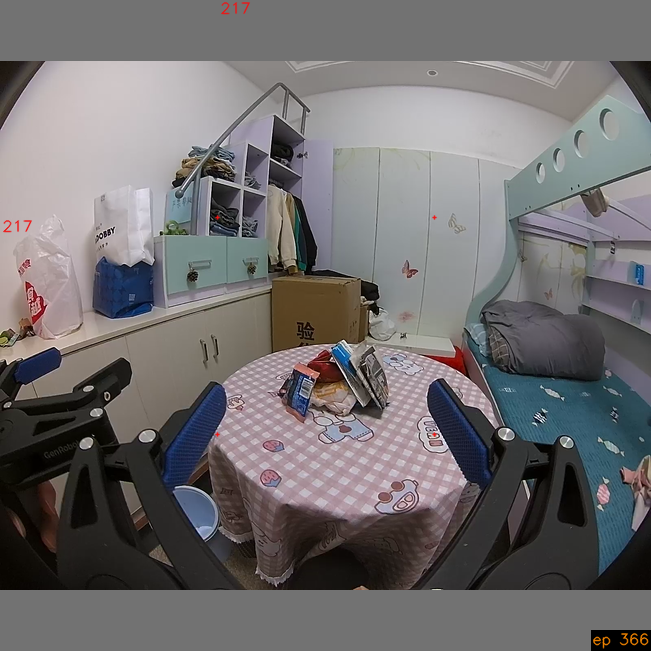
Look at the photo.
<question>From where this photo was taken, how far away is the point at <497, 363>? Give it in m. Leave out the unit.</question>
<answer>1.11</answer>
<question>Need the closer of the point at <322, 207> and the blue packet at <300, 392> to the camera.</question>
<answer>blue packet at <300, 392></answer>
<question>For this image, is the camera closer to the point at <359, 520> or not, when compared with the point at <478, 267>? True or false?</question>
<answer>True</answer>
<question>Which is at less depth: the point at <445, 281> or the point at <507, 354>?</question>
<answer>point at <507, 354></answer>
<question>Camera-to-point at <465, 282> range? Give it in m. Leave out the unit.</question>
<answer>1.67</answer>
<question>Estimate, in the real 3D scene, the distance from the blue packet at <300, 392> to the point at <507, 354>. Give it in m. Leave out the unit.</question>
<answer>1.20</answer>
